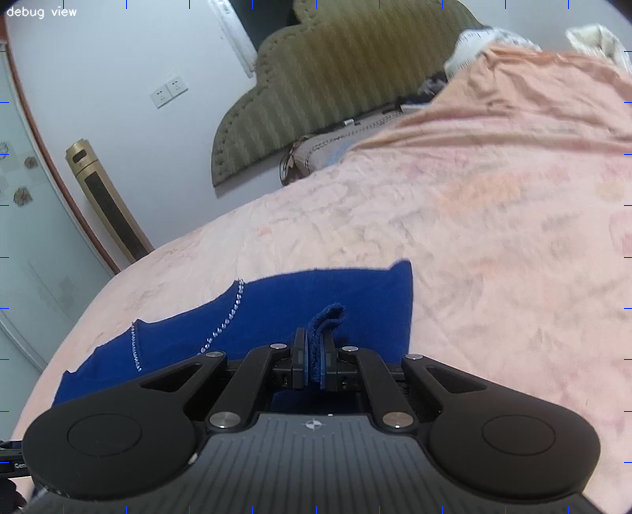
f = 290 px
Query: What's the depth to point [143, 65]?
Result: around 39.1 inches
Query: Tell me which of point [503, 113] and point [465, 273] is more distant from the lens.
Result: point [503, 113]
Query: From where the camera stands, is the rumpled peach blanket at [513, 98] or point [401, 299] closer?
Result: point [401, 299]
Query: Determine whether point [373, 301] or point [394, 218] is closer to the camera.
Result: point [373, 301]
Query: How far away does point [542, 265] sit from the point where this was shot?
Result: around 6.6 inches
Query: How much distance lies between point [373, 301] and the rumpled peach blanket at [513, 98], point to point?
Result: around 20.4 inches
